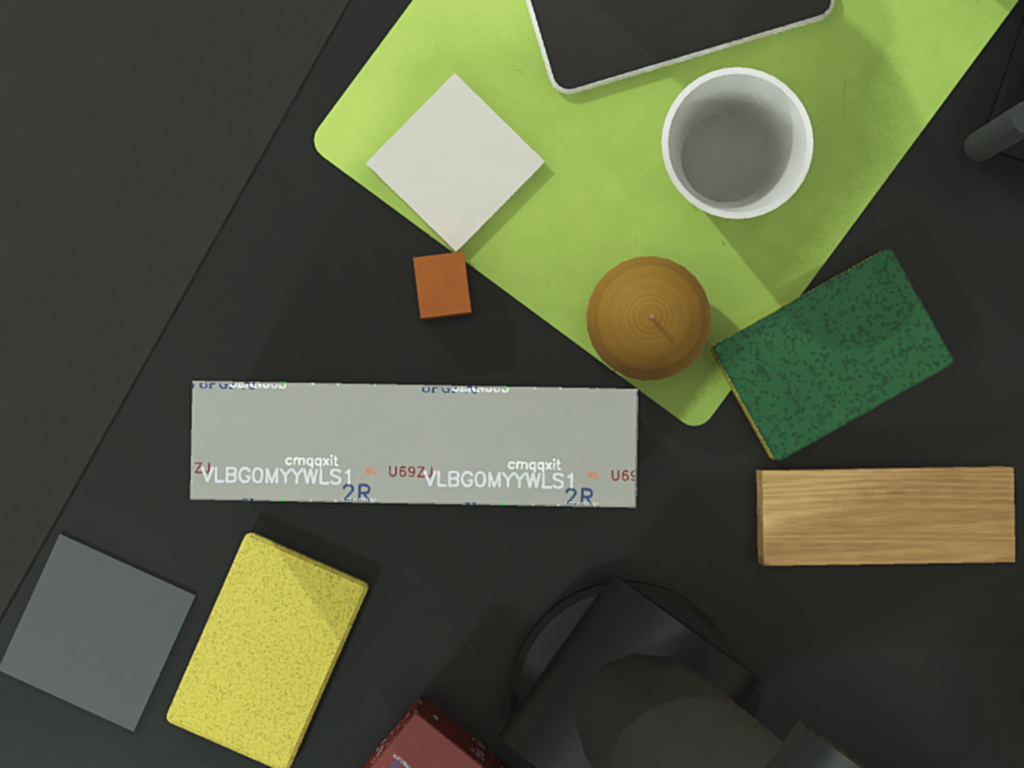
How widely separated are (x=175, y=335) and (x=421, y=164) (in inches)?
6.17

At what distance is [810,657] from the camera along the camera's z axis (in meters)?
2.02

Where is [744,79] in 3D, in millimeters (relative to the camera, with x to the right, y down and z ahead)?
(116, -151, 1926)

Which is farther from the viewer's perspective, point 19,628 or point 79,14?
point 79,14

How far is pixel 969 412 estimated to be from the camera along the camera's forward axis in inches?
79.58

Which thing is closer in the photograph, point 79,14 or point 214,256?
point 214,256

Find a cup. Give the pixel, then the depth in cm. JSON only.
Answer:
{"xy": [737, 143], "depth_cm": 201.8}

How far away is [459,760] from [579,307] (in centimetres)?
26.4

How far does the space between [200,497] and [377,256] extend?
34.0cm

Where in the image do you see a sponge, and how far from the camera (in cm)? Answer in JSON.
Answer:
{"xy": [267, 651], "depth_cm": 199.5}

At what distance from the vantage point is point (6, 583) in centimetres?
295.8

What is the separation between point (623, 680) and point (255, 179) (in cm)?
35.5

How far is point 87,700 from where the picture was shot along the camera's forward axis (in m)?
2.02

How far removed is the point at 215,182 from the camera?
9.717 ft

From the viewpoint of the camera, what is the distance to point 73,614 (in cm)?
201.5

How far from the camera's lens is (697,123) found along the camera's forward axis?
2.02 meters

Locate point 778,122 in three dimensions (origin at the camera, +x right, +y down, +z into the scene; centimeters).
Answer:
(13.6, -13.3, 196.9)

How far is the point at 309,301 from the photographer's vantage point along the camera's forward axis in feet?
6.63
